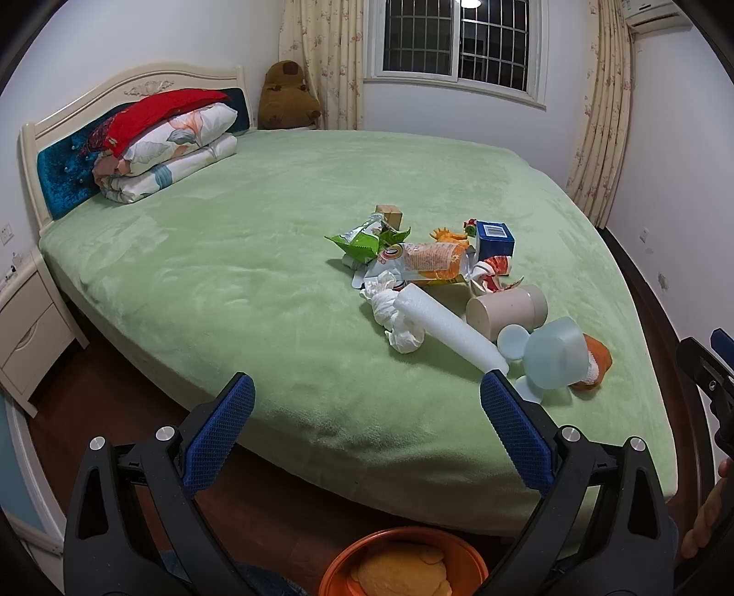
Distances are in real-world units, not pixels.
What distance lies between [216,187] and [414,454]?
0.870 m

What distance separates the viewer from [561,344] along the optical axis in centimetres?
18.5

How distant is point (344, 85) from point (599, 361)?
8.058 ft

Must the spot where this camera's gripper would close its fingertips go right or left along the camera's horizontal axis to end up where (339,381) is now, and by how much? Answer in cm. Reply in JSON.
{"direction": "left", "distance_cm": 2.5}

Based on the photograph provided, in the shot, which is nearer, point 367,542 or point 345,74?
point 367,542

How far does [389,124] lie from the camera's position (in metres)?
2.067

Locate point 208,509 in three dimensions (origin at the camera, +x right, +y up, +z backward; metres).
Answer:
(-0.390, -0.515, -0.462)

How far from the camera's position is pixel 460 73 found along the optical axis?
1747 mm

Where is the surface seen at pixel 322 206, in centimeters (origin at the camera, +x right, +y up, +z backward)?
(-9.3, 18.7, -54.5)

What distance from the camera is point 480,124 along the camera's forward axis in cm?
182.0

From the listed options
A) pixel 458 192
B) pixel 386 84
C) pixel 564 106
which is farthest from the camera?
pixel 386 84

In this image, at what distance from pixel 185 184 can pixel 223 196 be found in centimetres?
38.3

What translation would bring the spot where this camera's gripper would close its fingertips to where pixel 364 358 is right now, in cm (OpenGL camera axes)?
(-0.3, -1.9, -12.0)

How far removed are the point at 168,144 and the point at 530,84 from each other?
8.273ft

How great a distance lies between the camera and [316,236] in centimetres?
43.3

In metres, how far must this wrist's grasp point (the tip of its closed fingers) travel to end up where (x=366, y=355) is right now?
0.124

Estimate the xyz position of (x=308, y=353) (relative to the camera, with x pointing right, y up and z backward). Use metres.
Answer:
(-0.056, -0.051, -0.257)

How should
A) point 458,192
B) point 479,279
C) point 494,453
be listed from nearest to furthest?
point 494,453, point 479,279, point 458,192

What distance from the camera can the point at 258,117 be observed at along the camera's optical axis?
184.0cm

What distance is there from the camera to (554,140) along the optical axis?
163.0 centimetres

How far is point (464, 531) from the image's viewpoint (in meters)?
0.281

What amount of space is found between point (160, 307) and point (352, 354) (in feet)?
0.899

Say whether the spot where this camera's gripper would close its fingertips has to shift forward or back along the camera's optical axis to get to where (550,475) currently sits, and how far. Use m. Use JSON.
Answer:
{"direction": "back", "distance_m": 0.075}

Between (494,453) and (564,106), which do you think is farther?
(564,106)

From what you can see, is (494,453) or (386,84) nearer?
(494,453)

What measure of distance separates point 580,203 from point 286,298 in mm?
2450

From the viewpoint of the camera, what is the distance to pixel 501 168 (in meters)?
0.908
